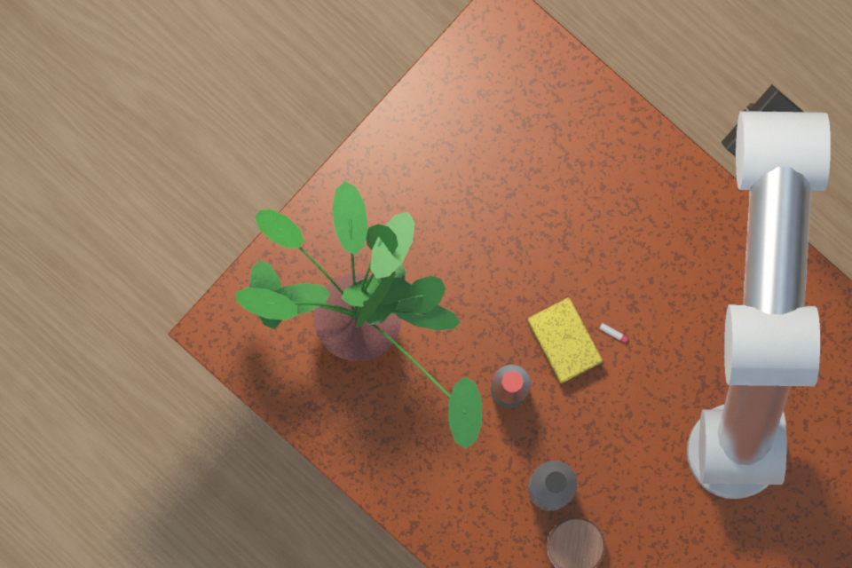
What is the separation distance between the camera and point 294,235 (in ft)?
13.823

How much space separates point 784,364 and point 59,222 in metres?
1.604

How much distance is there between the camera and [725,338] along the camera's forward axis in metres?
4.158

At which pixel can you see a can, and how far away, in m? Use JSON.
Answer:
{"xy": [576, 544], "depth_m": 4.532}

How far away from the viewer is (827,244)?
5.238m

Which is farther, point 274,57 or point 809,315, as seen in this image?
point 274,57

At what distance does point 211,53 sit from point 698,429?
3.955 feet

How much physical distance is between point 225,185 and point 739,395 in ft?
4.325

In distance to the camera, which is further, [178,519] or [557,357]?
[178,519]

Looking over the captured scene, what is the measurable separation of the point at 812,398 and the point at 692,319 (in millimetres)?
212

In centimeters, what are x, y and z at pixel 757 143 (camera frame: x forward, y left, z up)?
(412.9, -43.9, 18.6)

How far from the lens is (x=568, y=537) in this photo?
4.533 metres

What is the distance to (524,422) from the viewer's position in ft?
15.047

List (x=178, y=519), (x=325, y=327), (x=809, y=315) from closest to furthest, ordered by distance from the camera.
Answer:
(x=809, y=315) → (x=325, y=327) → (x=178, y=519)

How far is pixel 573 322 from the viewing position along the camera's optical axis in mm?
4566

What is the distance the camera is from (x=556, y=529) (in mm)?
4534

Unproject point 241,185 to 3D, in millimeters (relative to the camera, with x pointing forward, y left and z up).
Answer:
(5244, 310, 165)

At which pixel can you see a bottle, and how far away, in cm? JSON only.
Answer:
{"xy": [510, 386], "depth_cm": 444.7}

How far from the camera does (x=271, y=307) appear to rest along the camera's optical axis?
4.247 m
